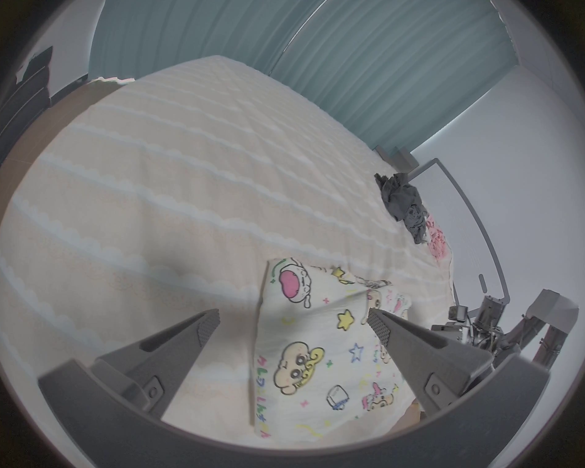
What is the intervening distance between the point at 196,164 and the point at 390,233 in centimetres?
53.0

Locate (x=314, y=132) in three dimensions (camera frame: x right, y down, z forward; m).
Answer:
(0.080, -0.371, 0.522)

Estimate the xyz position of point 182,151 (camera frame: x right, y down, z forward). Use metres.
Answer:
(-0.161, -0.122, 0.190)

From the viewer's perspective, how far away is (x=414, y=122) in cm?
117.7

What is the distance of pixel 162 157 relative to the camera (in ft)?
0.55

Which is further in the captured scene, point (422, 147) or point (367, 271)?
point (422, 147)

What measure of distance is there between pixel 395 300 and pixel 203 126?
1.455 feet

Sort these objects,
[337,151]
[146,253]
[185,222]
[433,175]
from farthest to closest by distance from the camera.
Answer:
[433,175] → [337,151] → [185,222] → [146,253]

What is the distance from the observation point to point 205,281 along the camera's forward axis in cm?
14.0

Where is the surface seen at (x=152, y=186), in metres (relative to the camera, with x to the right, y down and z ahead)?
(-0.164, -0.055, 0.146)

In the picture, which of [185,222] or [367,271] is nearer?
[185,222]

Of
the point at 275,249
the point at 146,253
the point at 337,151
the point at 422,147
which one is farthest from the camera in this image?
the point at 422,147

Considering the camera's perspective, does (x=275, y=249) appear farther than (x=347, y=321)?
Yes

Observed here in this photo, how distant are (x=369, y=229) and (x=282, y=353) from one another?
0.35 metres

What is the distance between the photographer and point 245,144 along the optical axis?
0.27 meters

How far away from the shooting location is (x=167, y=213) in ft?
0.48

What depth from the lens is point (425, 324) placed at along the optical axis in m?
0.37

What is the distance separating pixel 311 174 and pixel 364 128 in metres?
1.47

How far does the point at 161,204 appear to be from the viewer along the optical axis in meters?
0.14

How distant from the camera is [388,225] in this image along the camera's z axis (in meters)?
0.48

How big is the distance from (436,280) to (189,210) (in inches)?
39.12

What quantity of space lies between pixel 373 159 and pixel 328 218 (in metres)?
0.97

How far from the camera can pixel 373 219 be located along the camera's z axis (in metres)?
0.43
